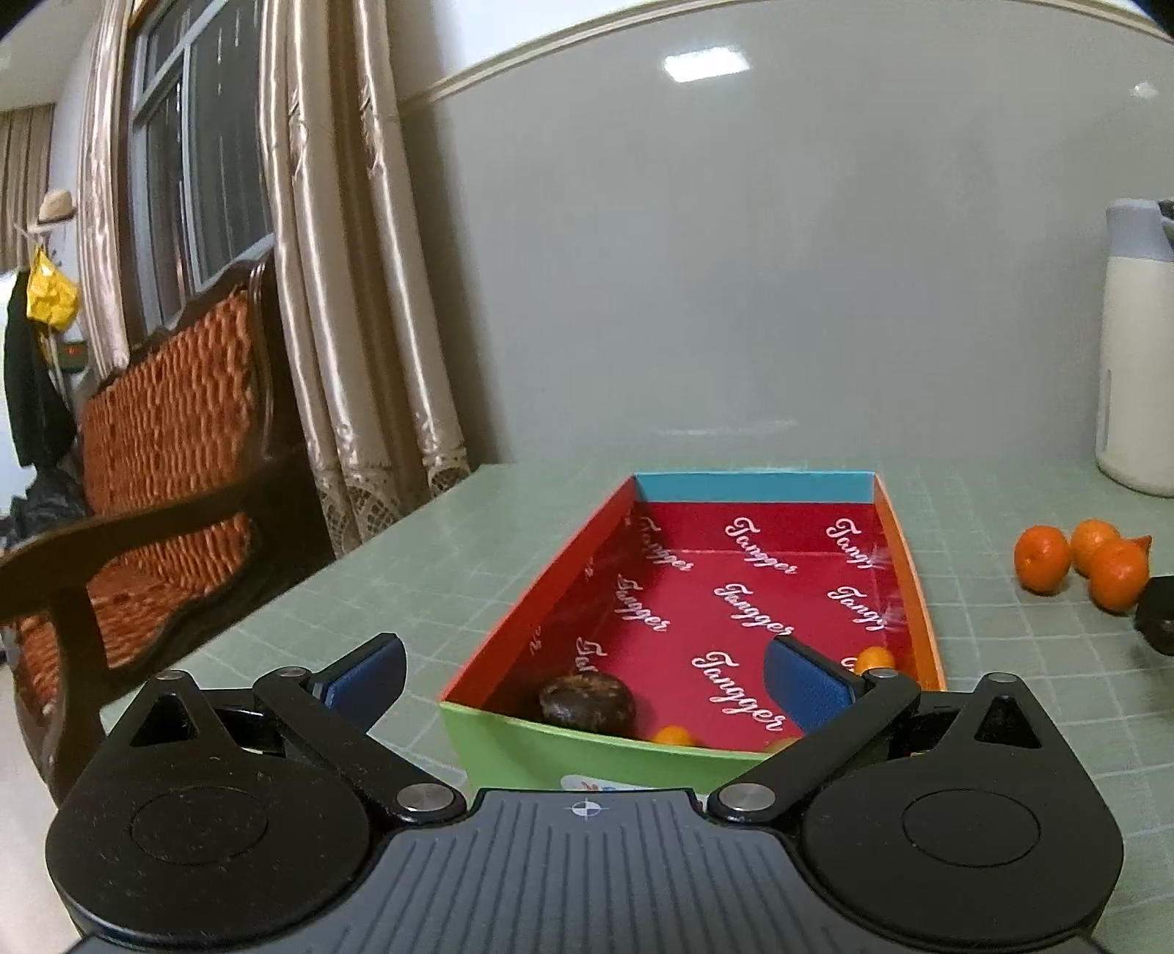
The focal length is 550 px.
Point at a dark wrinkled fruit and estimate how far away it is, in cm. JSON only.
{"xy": [585, 700], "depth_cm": 21.0}
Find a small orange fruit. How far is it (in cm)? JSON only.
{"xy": [1041, 551], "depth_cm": 23.4}
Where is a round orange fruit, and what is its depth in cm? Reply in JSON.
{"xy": [878, 654], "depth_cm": 21.1}
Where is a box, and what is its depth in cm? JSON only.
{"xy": [670, 594], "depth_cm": 32.7}
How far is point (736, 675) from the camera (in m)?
0.247
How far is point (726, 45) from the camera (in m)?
0.426
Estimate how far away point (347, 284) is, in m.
0.597
